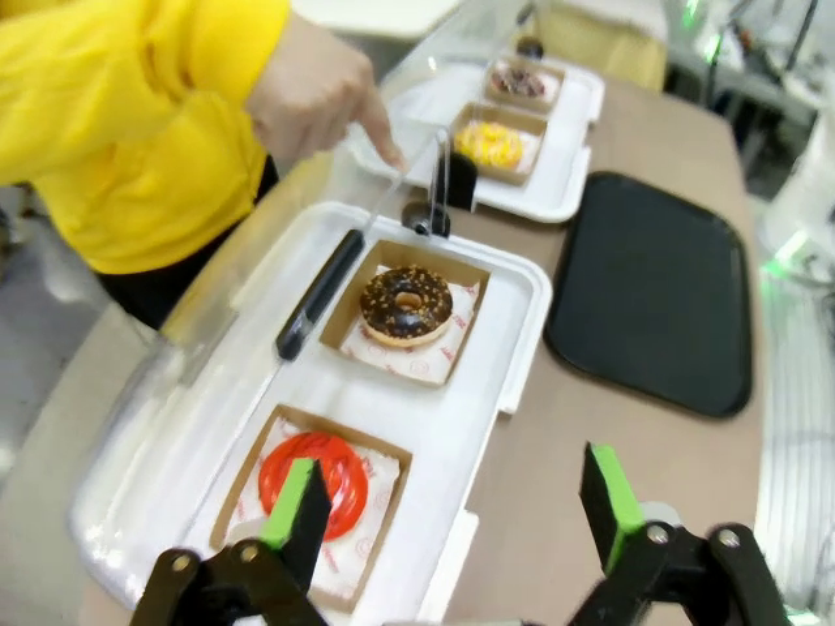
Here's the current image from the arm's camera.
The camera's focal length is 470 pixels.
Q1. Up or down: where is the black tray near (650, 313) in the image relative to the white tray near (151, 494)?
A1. up

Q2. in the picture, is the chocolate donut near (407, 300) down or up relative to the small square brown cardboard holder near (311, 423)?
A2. up

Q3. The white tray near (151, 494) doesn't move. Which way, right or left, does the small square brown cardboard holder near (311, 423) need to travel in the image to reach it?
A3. left

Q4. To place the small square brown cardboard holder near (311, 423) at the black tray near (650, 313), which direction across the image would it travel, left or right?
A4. right

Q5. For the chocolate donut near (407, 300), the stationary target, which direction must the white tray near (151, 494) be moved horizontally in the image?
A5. right

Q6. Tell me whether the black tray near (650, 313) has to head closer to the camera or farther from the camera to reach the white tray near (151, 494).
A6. closer

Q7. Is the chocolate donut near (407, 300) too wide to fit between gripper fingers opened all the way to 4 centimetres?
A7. yes

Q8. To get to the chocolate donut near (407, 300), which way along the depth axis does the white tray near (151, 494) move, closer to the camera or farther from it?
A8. farther

